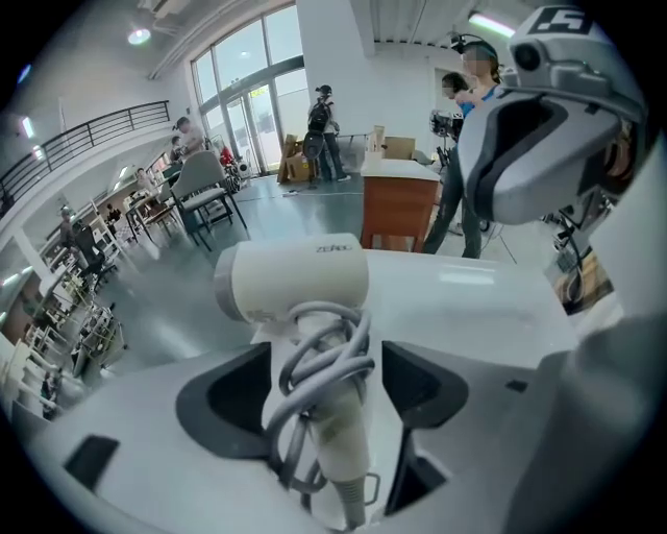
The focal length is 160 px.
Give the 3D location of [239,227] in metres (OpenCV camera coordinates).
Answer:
(-0.976, -0.410, 1.498)

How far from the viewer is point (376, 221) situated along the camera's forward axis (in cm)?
87.1

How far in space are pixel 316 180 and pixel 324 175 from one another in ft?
0.57

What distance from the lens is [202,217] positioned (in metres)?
1.41

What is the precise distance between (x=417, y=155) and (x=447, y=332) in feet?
10.76

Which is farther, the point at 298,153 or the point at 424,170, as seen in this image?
the point at 298,153

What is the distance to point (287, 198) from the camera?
199.8cm

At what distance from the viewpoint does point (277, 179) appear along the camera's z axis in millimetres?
2814

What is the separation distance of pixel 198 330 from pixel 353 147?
327.3cm

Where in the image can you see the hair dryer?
(300, 283)

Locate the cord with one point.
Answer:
(318, 356)

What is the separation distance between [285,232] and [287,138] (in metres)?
2.29

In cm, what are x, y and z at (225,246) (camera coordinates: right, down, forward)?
(-94.7, -17.8, 124.5)

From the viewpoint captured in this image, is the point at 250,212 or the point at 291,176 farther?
the point at 291,176

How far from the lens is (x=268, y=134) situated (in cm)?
300.1

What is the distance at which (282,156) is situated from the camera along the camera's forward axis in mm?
2501

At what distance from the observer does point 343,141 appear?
7.850 feet

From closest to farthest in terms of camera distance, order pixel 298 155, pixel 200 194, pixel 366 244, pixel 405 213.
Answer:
pixel 405 213 → pixel 366 244 → pixel 200 194 → pixel 298 155

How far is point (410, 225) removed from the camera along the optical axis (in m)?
0.83
